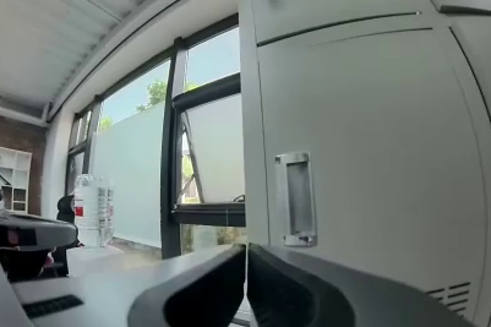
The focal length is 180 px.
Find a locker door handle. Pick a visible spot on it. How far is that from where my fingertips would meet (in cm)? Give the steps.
Where the fingertips would meet: pixel (234, 241), depth: about 10.7 cm
Locker door handle: pixel (295, 181), depth: about 20.6 cm
Ahead = object depth - fingertip depth = 20.6 - 10.7 = 9.9 cm
Right of the fingertips: about 6.4 cm
Down from the fingertips: about -2.2 cm
Total distance = sqrt(ahead^2 + right^2 + down^2) = sqrt(9.9^2 + 6.4^2 + (-2.2)^2) = 12.0 cm
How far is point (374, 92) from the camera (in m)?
0.18
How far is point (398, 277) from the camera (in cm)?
14.0
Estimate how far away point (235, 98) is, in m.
1.24
